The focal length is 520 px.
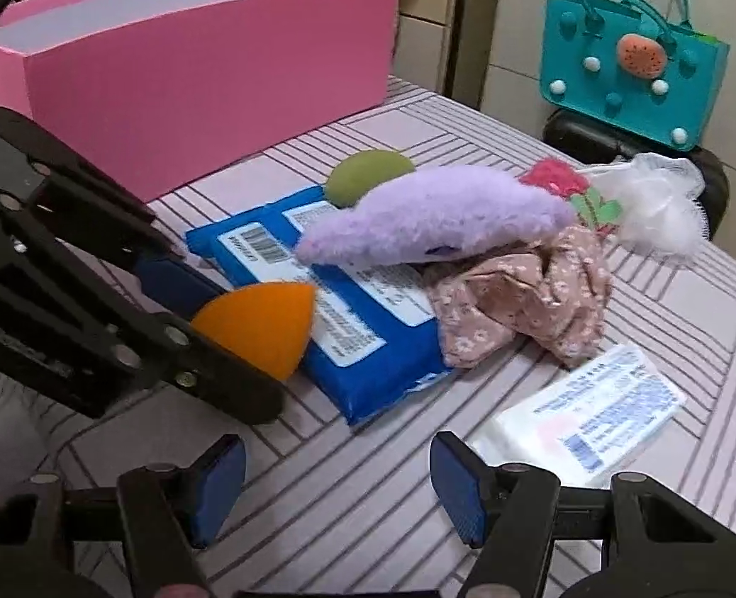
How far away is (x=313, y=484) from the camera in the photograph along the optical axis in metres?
0.176

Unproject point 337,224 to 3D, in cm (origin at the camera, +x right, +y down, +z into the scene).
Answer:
(-1.2, -3.0, 21.4)

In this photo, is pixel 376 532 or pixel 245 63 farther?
pixel 245 63

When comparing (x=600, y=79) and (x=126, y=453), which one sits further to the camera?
(x=600, y=79)

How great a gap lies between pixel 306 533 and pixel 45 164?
0.525 ft

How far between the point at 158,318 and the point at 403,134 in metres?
0.291

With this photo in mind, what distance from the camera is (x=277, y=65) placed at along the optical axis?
0.314m

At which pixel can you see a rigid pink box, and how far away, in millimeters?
(202, 70), 271 millimeters

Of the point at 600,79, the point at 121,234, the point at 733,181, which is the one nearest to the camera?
the point at 121,234

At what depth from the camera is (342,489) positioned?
0.578ft

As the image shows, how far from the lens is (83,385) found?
113mm

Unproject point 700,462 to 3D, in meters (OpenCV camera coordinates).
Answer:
(0.151, 0.070, 0.195)

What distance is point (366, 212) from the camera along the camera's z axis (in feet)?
0.705

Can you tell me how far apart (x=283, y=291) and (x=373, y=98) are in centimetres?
28.3

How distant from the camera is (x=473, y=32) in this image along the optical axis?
1084mm

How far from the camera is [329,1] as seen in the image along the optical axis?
31.5cm

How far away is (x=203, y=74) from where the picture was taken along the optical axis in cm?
27.3

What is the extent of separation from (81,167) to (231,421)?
0.119 m
